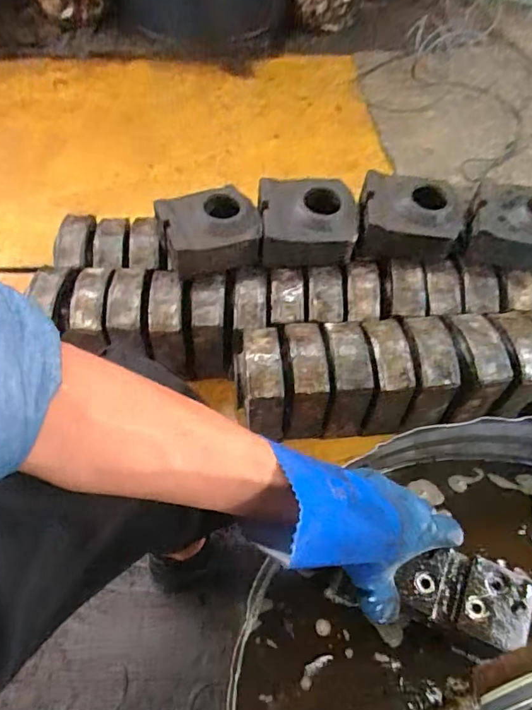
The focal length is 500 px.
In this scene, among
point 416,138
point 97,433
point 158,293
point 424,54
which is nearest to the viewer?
point 97,433

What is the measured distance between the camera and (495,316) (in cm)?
101.7

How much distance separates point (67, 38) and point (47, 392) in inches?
95.66

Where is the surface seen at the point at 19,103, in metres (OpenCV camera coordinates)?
(-0.854, -0.813, 1.925)

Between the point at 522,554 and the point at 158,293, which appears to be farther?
the point at 158,293

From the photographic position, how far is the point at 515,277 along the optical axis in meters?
1.112

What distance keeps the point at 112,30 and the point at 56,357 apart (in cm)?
221.9

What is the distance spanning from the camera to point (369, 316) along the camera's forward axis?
1.018 meters

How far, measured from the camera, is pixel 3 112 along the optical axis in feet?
6.237

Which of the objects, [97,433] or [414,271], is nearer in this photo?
[97,433]

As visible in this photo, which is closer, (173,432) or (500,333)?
(173,432)

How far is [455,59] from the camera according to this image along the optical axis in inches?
78.01

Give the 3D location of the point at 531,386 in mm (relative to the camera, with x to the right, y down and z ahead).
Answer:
(472, 74, 937)

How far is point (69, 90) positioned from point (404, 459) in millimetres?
1804

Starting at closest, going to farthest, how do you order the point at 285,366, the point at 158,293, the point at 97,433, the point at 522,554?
1. the point at 97,433
2. the point at 522,554
3. the point at 285,366
4. the point at 158,293

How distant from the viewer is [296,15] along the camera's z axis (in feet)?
7.104

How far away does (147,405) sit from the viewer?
337 millimetres

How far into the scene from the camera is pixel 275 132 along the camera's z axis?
1856mm

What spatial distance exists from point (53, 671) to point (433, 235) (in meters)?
1.051

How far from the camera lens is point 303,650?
1.550 ft

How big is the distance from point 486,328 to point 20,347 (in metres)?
0.884

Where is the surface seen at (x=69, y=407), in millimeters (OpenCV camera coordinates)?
(-123, 36, 308)

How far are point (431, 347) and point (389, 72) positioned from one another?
1347 millimetres
